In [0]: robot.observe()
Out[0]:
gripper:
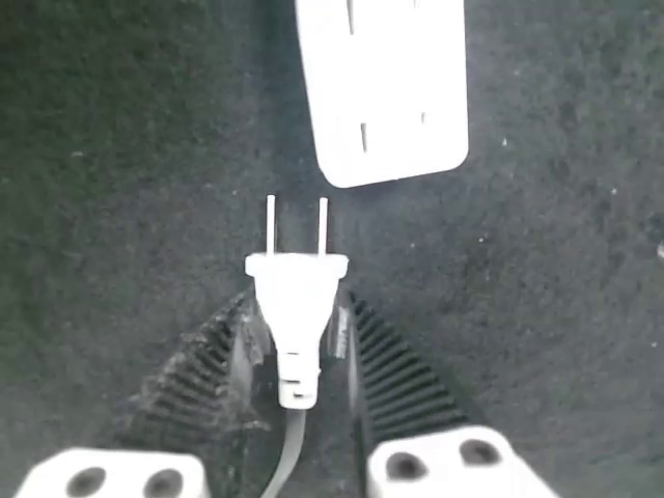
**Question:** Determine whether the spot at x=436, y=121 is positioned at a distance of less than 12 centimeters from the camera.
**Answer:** yes

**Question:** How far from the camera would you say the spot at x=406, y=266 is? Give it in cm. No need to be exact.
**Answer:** 13

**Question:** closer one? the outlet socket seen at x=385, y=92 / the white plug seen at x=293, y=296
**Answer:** outlet socket

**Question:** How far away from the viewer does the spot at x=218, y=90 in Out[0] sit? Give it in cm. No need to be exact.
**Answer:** 11

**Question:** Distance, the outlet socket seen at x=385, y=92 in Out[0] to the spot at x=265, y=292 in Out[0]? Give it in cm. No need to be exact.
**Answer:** 6

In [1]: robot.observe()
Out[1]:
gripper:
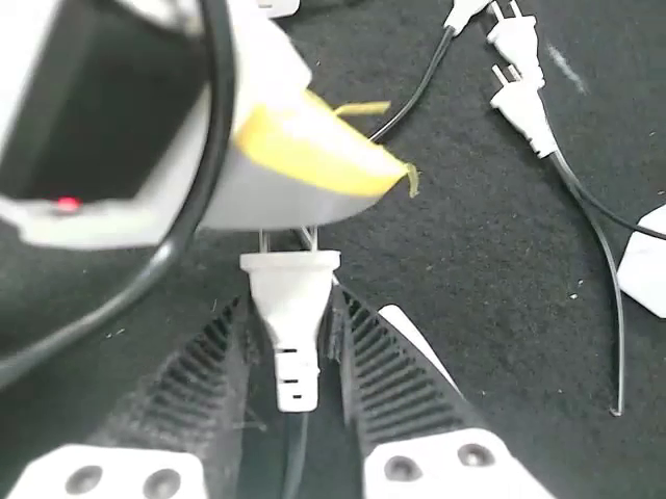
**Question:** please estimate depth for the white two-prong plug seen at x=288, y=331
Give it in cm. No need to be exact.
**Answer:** 12

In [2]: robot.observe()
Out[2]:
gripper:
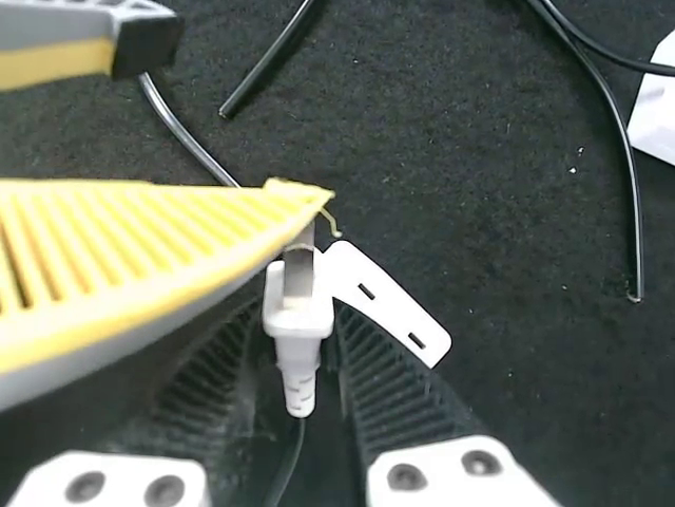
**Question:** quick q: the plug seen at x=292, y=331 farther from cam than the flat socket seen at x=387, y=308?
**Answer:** no

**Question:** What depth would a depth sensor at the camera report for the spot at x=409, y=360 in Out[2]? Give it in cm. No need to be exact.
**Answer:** 10

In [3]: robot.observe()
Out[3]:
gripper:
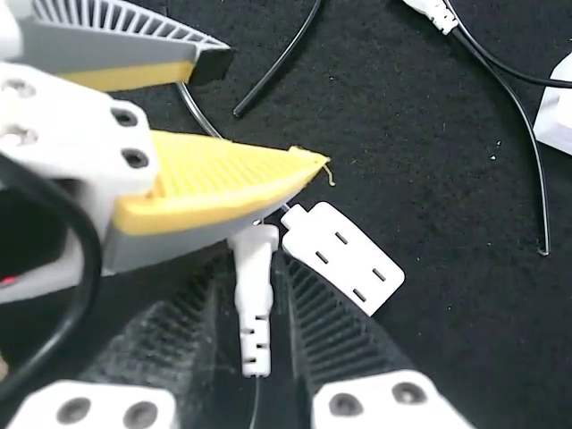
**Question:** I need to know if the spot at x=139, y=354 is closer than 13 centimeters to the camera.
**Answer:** yes

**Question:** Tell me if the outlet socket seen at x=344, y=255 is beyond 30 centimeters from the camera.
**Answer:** no

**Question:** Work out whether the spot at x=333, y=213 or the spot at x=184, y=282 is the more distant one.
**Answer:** spot at x=333, y=213

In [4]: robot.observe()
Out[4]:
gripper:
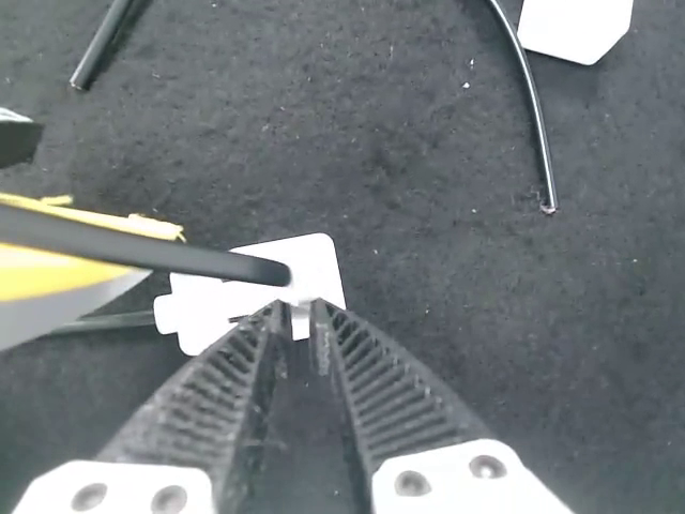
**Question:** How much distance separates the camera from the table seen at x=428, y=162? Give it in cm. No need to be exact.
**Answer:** 17

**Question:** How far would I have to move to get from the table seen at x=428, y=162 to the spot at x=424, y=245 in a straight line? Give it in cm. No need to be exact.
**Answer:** 3

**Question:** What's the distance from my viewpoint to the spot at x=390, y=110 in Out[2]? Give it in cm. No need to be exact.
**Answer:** 18

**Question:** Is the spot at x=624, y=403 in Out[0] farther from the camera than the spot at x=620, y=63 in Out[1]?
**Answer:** no

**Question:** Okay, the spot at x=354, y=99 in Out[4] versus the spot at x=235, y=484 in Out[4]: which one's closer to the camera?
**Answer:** spot at x=235, y=484 in Out[4]

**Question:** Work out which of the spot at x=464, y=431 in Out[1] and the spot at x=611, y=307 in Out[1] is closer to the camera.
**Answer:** spot at x=464, y=431 in Out[1]

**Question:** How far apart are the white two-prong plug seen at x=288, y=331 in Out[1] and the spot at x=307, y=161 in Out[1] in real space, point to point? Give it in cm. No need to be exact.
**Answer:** 5

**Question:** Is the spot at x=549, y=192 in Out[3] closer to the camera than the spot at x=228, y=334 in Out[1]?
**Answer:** no

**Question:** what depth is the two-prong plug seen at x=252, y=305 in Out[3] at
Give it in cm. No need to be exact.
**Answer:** 11

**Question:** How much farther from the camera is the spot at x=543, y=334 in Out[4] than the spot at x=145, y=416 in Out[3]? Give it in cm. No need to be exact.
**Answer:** 9

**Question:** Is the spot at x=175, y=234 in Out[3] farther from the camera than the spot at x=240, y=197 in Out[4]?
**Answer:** no

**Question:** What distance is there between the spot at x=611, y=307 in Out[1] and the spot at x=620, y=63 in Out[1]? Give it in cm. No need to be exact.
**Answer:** 15

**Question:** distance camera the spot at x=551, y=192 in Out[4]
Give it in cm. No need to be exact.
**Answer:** 17

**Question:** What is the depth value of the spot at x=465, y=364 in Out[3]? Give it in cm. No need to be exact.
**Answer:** 18

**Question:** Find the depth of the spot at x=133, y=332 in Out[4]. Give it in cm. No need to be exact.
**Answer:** 16

